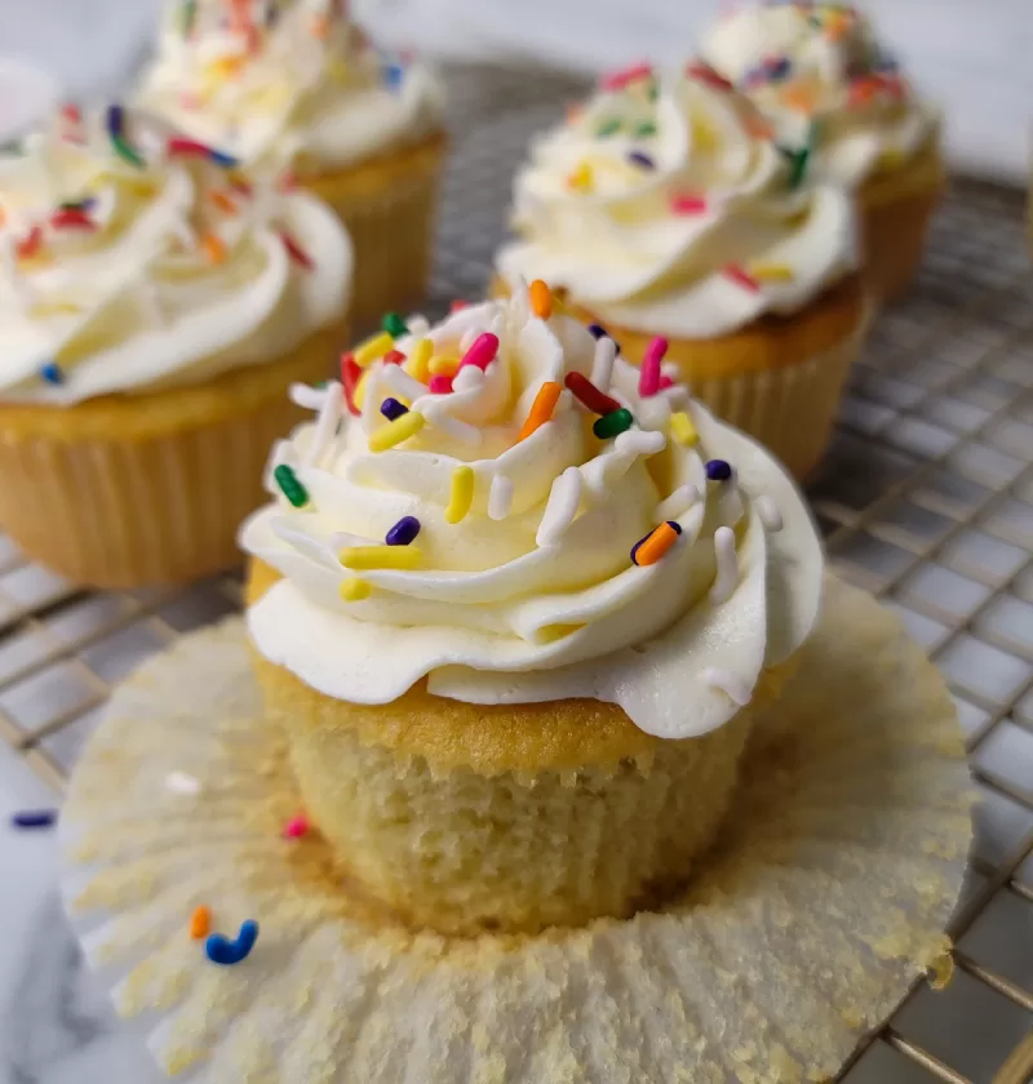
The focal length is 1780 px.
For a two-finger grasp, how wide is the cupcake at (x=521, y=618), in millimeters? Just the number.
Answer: 71
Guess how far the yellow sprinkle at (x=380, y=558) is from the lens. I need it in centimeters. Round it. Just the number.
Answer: 19
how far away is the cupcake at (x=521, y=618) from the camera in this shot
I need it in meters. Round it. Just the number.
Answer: 0.19
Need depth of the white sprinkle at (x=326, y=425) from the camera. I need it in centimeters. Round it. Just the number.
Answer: 21
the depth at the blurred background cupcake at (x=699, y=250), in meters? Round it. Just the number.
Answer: 0.29
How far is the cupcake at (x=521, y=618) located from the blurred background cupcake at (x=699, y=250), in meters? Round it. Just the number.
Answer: 0.11
